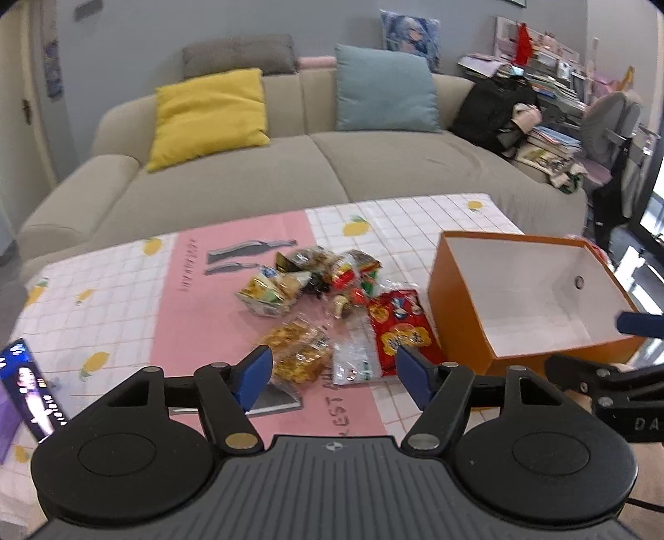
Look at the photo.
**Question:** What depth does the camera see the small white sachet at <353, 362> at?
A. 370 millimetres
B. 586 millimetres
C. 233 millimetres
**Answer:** A

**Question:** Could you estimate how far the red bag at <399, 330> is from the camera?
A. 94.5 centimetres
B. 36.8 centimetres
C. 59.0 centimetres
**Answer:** B

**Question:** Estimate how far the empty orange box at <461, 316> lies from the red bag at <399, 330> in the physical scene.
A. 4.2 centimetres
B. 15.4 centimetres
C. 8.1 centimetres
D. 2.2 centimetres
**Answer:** C

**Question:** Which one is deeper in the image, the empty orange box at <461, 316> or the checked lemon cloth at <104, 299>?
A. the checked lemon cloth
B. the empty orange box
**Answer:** A

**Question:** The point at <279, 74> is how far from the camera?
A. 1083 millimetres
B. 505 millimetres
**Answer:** A

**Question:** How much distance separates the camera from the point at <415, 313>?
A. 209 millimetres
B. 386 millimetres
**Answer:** B

